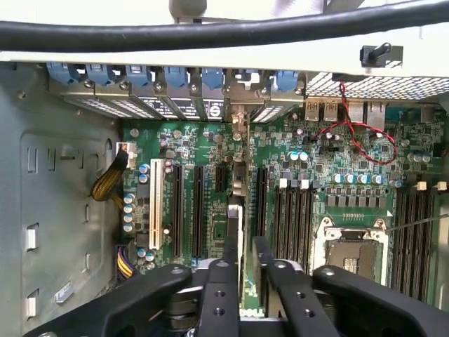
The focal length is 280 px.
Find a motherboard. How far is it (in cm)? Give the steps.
Position in the image: (326, 206)
Edge pixels: (123, 215), (435, 209)
Apparent span = √((435 − 123)² + (215 − 209)²) = 312 px
True span ≈ 31.3 cm
Depth = focal length × true span / apparent span = 280 × 31.3 / 312 = 28.1 cm
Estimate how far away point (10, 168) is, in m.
0.134
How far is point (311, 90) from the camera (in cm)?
21.8
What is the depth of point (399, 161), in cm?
27.7
